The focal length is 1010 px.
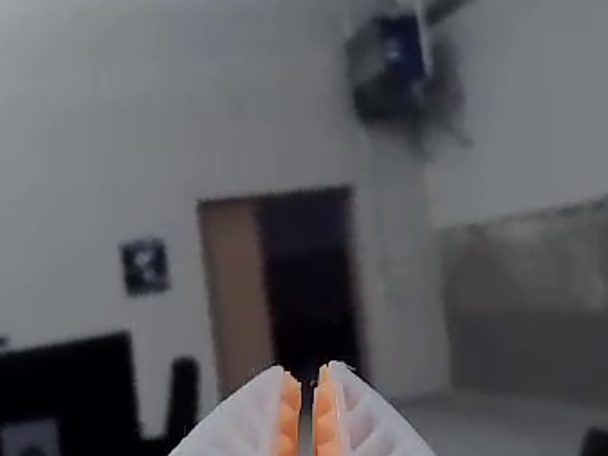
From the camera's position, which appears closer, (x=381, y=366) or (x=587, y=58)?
(x=587, y=58)

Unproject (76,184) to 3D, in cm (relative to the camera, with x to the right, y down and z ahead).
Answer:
(-126.3, -24.1, 545.7)

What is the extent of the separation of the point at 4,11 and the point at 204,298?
208.2 centimetres

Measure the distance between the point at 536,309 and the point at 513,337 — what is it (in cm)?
32.4

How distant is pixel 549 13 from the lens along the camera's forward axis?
5376 mm

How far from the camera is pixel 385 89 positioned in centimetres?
628.4

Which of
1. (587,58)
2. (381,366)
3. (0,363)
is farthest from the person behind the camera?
(381,366)

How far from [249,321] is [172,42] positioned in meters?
1.805

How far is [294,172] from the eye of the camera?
610.1 centimetres

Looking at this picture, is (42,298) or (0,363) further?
(42,298)

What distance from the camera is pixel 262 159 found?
5.999 m

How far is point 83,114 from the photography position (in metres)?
5.472

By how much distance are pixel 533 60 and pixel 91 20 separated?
2542 millimetres

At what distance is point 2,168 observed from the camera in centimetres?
526.3

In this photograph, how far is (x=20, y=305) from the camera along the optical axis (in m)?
5.318

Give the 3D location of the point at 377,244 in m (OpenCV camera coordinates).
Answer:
(0.480, 0.105, 6.510)

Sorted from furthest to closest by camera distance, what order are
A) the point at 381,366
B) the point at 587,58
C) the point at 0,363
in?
the point at 381,366 → the point at 587,58 → the point at 0,363

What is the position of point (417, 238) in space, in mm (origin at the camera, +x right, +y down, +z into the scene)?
(756, 72, 6650)

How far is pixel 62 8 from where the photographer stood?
541.0 centimetres

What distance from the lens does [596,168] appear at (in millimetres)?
5246

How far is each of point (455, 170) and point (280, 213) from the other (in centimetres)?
119.5

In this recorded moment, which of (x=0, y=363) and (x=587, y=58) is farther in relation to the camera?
(x=587, y=58)

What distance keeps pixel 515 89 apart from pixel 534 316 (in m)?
1.399
